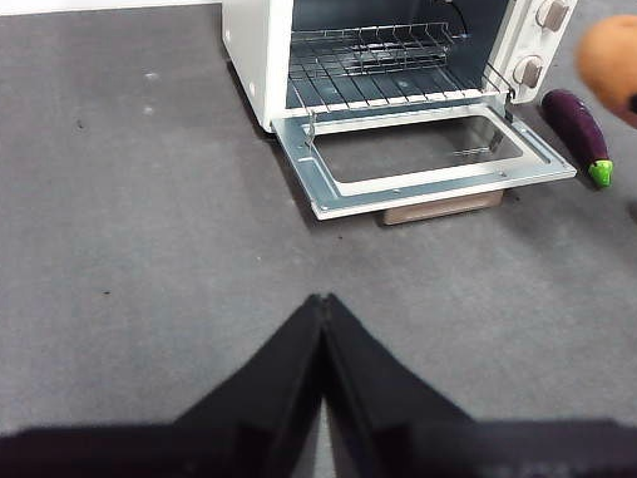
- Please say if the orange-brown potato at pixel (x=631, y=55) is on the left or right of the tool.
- Right
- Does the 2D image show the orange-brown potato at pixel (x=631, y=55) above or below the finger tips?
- Above
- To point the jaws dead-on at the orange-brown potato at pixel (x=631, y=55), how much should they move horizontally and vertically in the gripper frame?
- Right 20 centimeters; up 3 centimeters
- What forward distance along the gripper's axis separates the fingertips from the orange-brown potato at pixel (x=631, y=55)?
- 28 centimeters
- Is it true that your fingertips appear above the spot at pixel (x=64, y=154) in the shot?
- No
